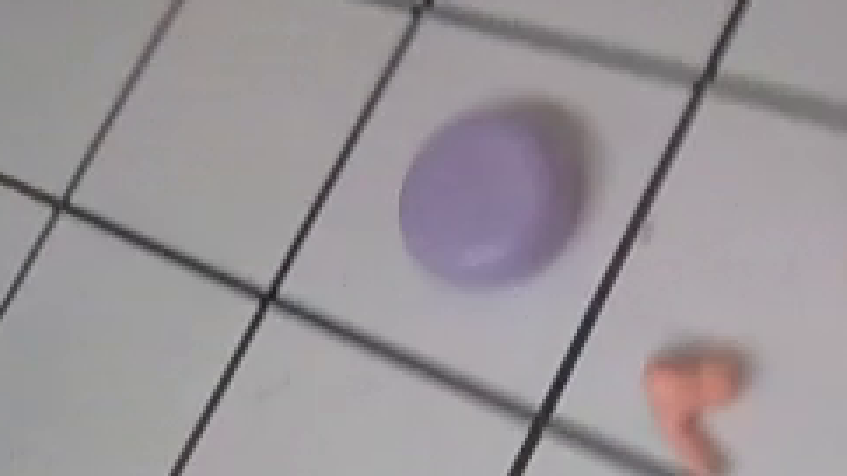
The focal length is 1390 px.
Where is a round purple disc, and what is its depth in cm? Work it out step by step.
Position in the image: (488, 204)
Edges: (400, 196), (579, 196)
Size in pixels = 579 - 400 = 179 px
True size ≈ 4.9 cm
Distance = focal length * true size / size in pixels = 1390 * 4.9 / 179 = 38.1 cm
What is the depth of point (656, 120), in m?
0.37
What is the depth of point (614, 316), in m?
0.35
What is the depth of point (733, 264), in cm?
34.5
